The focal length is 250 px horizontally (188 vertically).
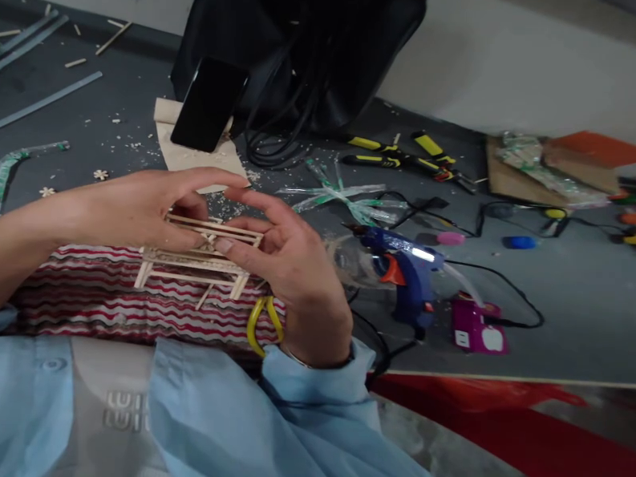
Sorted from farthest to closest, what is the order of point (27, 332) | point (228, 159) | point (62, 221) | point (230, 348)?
point (228, 159) → point (230, 348) → point (27, 332) → point (62, 221)

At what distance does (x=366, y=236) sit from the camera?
31.0 centimetres

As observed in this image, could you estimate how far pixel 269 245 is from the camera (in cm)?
23.7

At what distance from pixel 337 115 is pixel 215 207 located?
10.38 inches

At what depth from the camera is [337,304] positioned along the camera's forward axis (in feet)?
0.767

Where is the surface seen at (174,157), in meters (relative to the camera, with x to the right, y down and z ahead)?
(-0.189, -0.155, 0.316)

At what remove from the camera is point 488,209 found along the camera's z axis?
0.727 m

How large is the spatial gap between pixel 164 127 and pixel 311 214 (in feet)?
0.955

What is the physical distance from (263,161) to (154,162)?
0.582ft

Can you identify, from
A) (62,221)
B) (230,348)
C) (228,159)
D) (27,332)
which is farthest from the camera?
(228,159)

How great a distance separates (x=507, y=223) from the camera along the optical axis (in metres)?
0.754

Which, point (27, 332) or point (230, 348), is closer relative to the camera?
point (27, 332)

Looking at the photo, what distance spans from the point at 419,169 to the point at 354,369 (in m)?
0.496

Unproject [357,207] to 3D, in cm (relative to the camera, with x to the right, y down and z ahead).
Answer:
(5.8, -6.8, 48.7)

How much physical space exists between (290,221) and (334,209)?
276mm

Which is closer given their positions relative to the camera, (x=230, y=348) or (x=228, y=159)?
(x=230, y=348)

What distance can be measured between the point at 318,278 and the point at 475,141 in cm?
70.0

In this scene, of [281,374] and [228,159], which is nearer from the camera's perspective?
[281,374]

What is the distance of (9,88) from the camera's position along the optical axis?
0.180m

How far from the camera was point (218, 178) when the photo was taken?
17.5 cm

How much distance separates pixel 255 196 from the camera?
22.3 centimetres

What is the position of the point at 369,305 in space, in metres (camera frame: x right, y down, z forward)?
(0.064, 0.128, 0.477)

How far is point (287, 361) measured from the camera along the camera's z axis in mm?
300
